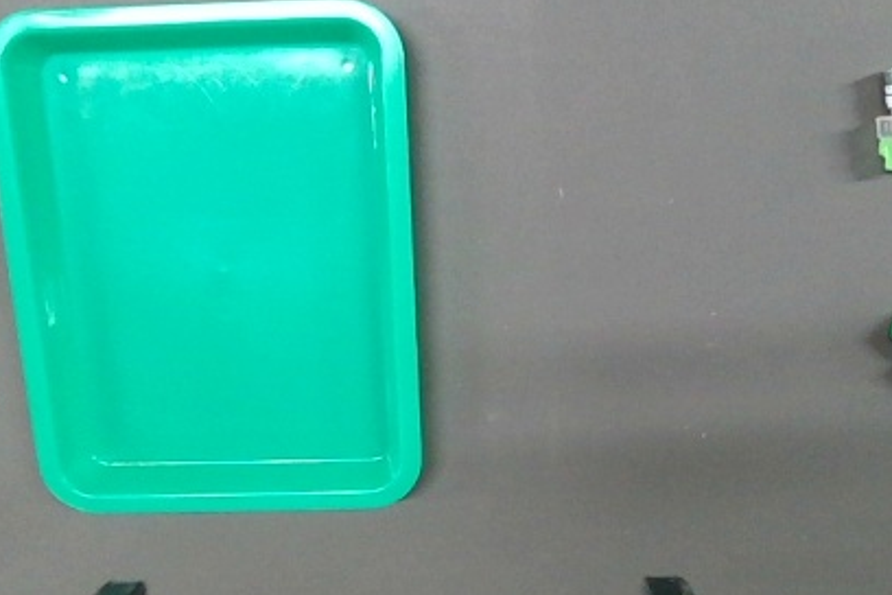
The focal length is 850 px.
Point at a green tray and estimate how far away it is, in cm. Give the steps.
Position in the image: (200, 158)
Opposite edges: (191, 4), (212, 509)
Span in pixels = sqrt((212 - 191)^2 + (509 - 4)^2) = 505 px
Physical span ≈ 33.1 cm
Distance = focal length * physical span / span in pixels = 850 * 33.1 / 505 = 55.7 cm
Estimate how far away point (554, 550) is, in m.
0.613
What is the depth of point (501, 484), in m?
0.603
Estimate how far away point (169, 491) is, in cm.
58.6
